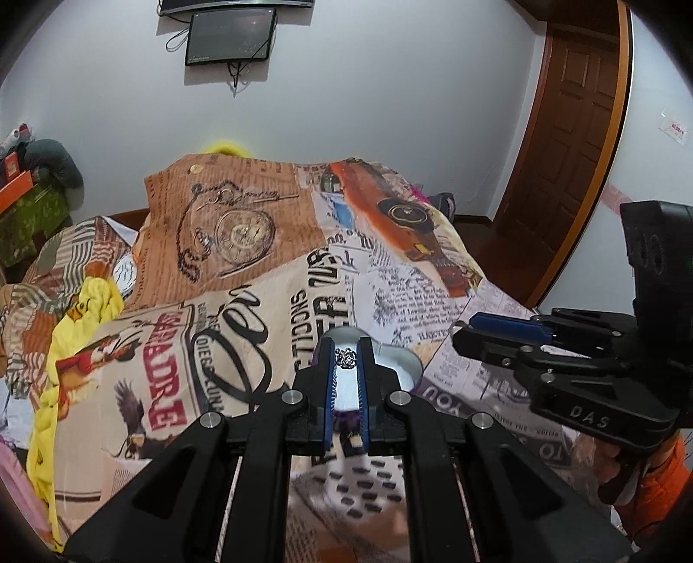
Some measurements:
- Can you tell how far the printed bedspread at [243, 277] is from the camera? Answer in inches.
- Approx. 17.9 in.
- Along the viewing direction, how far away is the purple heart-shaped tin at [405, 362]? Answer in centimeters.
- Approx. 23.8 cm.
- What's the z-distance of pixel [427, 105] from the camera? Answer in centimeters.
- Approx. 131.1 cm.
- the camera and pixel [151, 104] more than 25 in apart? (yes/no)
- Yes.
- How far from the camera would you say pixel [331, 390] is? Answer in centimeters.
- Approx. 8.4 cm.
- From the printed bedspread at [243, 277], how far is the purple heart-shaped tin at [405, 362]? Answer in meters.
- Approx. 0.334 m.
